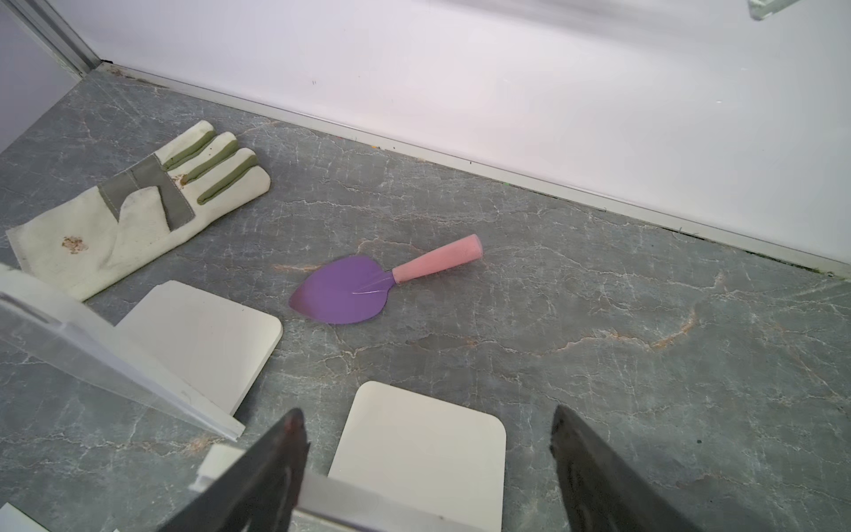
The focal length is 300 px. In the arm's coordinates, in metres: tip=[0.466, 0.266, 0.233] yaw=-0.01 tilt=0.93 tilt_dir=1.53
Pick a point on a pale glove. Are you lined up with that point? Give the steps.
Pale glove: at (134, 217)
Where the gripper would land if it went straight down: (419, 423)
Offset right in the image ~ -0.334 m
Offset up in the image ~ 0.196 m
Image right, in the arm's axes = (cos(yaw), sin(yaw)) = (cos(-0.01), sin(-0.01)) = (1.000, -0.010)
Image up, in the arm's axes = (-sin(yaw), cos(yaw)) = (0.010, 1.000)
Move = offset right * image right + offset up * image up = -0.334 * (1.000, -0.010) + 0.196 * (0.010, 1.000) = (-0.332, 0.199) m
Target = tip + move = (0.466, 0.266) + (-0.332, 0.199) = (0.134, 0.465) m
Distance to move = sqrt((-0.332)**2 + 0.199**2) = 0.387 m
Lined up (within 0.02 m)? 0.387 >= 0.02, so no
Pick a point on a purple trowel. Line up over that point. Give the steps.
Purple trowel: at (341, 296)
Where the gripper would land if it went straight down: (419, 423)
Offset right in the image ~ -0.086 m
Offset up in the image ~ 0.113 m
Image right, in the arm's axes = (cos(yaw), sin(yaw)) = (cos(-0.01), sin(-0.01)) = (1.000, -0.010)
Image up, in the arm's axes = (-sin(yaw), cos(yaw)) = (0.010, 1.000)
Move = offset right * image right + offset up * image up = -0.086 * (1.000, -0.010) + 0.113 * (0.010, 1.000) = (-0.085, 0.114) m
Target = tip + move = (0.466, 0.266) + (-0.085, 0.114) = (0.381, 0.380) m
Distance to move = sqrt((-0.085)**2 + 0.114**2) = 0.142 m
Lined up before moving (within 0.02 m)? 0.142 >= 0.02, so no
